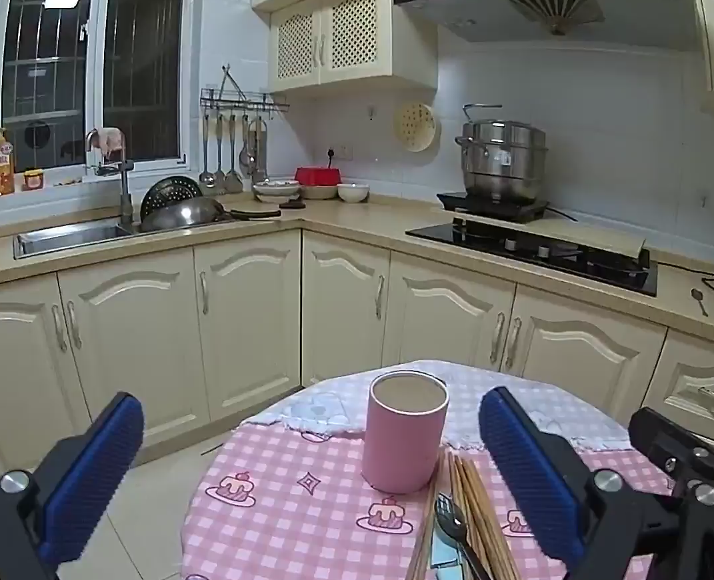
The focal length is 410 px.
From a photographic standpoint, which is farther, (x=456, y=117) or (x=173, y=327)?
(x=456, y=117)

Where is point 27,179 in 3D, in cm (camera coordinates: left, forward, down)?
(125.6, 116.2, -42.7)

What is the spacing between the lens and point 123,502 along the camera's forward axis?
1048 millimetres

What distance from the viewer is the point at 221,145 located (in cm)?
173.5

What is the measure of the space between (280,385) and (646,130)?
1.690 metres

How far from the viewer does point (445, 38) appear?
1.473m

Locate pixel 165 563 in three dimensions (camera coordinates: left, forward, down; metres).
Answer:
(0.512, 0.877, 0.785)

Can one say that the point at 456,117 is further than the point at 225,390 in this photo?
Yes

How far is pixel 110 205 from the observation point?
143.0 cm

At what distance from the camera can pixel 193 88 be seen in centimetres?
157.6

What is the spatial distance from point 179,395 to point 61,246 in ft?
2.086

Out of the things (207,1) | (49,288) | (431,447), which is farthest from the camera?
(207,1)

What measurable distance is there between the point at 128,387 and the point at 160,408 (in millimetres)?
151

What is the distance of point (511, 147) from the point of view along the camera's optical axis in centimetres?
111.0

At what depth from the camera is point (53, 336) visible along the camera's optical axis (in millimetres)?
894

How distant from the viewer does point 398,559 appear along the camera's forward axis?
1.039 feet

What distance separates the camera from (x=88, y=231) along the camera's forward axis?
3.914ft

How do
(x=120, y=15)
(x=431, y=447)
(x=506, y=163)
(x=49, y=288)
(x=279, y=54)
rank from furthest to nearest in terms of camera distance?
1. (x=279, y=54)
2. (x=120, y=15)
3. (x=506, y=163)
4. (x=49, y=288)
5. (x=431, y=447)

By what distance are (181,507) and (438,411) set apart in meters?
1.108

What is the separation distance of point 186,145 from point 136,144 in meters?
0.239

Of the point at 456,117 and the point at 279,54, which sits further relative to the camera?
the point at 279,54

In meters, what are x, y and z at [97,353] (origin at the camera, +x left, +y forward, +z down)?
(0.748, 1.010, 0.192)

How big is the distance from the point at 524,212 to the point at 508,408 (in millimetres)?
1120
